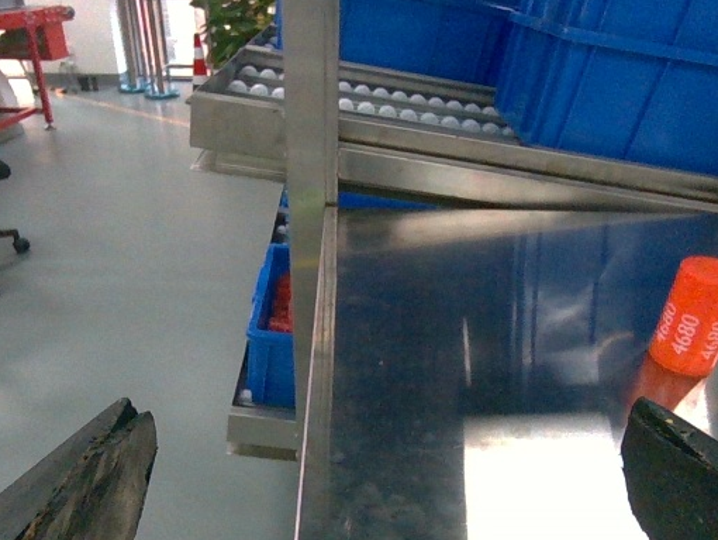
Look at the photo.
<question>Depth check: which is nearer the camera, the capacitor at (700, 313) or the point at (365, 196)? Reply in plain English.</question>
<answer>Closer: the capacitor at (700, 313)</answer>
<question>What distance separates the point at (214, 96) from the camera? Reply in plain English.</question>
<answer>Maybe 28.7 in.</answer>
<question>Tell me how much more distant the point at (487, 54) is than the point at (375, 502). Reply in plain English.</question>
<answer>35.1 in behind.</answer>
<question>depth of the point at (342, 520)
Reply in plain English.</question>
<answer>Close to 12.4 in.</answer>
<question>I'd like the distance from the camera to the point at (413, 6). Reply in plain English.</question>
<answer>Roughly 45.8 in from the viewpoint.</answer>
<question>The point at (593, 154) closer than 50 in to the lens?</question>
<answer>yes</answer>
